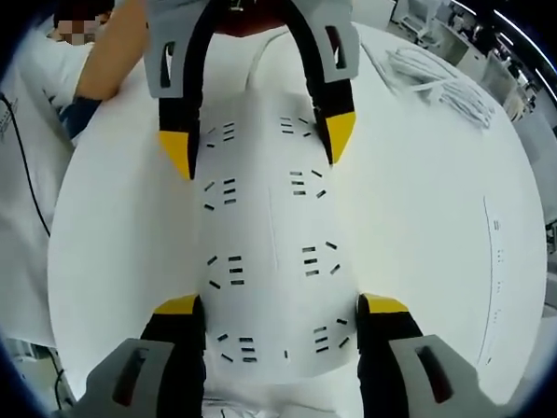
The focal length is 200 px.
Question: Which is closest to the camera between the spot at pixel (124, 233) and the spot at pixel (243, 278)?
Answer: The spot at pixel (243, 278).

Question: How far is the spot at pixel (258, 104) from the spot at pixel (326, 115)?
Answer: 0.053 m.

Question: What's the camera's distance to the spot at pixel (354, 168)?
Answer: 0.149 m.

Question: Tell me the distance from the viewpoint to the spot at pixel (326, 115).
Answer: 0.109 m.

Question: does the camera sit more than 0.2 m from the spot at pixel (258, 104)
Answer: No.

